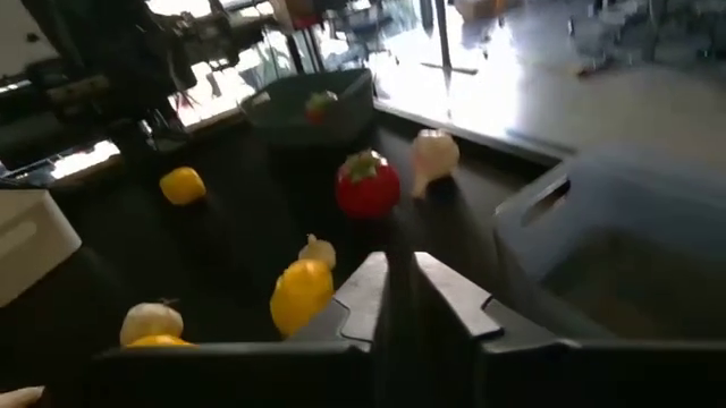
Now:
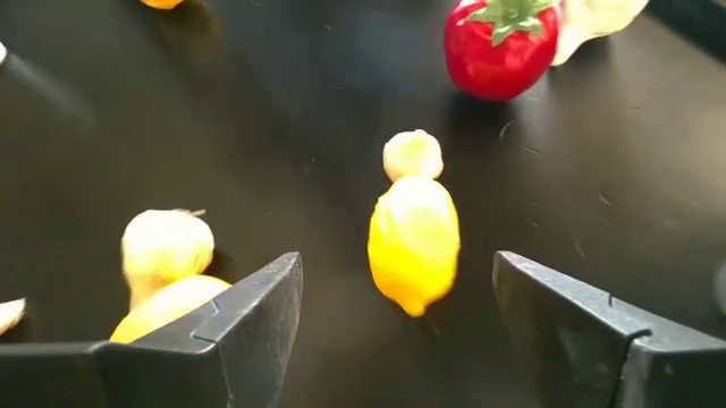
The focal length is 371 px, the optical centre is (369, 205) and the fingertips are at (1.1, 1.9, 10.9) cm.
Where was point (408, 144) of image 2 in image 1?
[310, 245]
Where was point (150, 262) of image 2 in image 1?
[136, 330]
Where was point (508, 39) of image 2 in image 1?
[361, 182]
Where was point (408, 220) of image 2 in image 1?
[294, 280]
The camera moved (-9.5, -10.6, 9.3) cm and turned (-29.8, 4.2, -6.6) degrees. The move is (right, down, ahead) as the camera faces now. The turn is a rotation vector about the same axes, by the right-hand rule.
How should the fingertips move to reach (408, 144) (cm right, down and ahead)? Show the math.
In image 1: (310, 245)
Lens distortion: small
Without the rotation = (310, 245) rotated by (29.8, -4.2, 6.6) degrees = (282, 32)
Shift in x = 282 − 408 = -126 px
Pixels from centre = 282 − 369 = -87 px
Depth = (focal length × move right − pixels from centre × move ahead) ÷ shift = (371 × (-9.5) − (-87) × 9.3) ÷ (-126) = (-3524.5 − (-809.1)) ÷ (-126) = -2715.4 ÷ (-126) = 21.6 cm
Right of the camera = (x − centre x) × depth ÷ focal length = (408 − 369) × 21.6 ÷ 371 = 2.3 cm
Down from the camera = (y − centre y) × depth ÷ focal length = (144 − 205) × 21.6 ÷ 371 = -3.6 cm
Offset = (right, down, depth) − fingertips = (2.3, -3.6, 21.6) − (1.1, 1.9, 10.9) = (1.2, -5.5, 10.7) cm
Between the fingers? no
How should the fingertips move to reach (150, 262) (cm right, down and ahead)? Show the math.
In image 1: (136, 330)
Lens distortion: small
Without the rotation = (136, 330) rotated by (29.8, -4.2, 6.6) degrees = (99, 103)
Shift in y = 103 − 262 = -159 px
Pixels from centre = 103 − 205 = -102 px
Depth = (focal length × move down − pixels from centre × move ahead) ÷ shift = (371 × (-10.6) − (-102) × 9.3) ÷ (-159) = (-3932.6 − (-948.6)) ÷ (-159) = -2984 ÷ (-159) = 18.8 cm
Right of the camera ≈ -11.3 cm
Down from the camera ≈ 2.9 cm
Offset = (right, down, depth) − fingertips = (-11.3, 2.9, 18.8) − (1.1, 1.9, 10.9) = (-12.4, 1.0, 7.9) cm
Between the fingers? no
